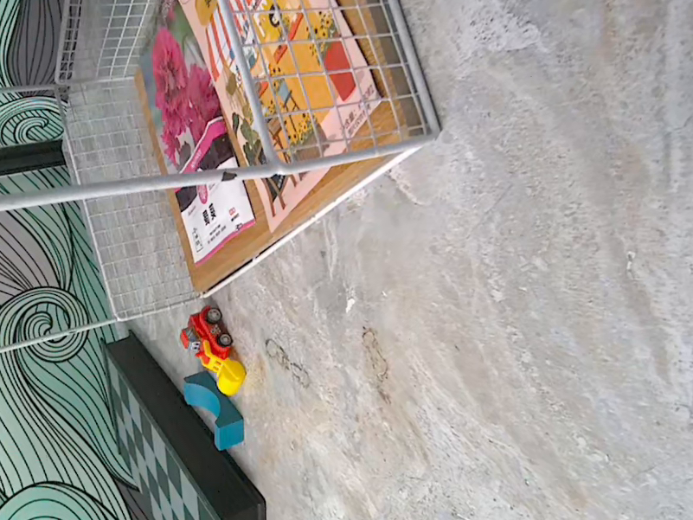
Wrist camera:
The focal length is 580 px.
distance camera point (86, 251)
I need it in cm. 85.9 centimetres.
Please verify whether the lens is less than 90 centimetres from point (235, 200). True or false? true
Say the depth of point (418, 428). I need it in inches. It's 12.1 inches away.
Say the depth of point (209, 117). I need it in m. About 0.383 metres from the camera.
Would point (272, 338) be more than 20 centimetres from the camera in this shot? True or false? true
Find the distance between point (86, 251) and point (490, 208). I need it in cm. Estimated: 76.8 centimetres.
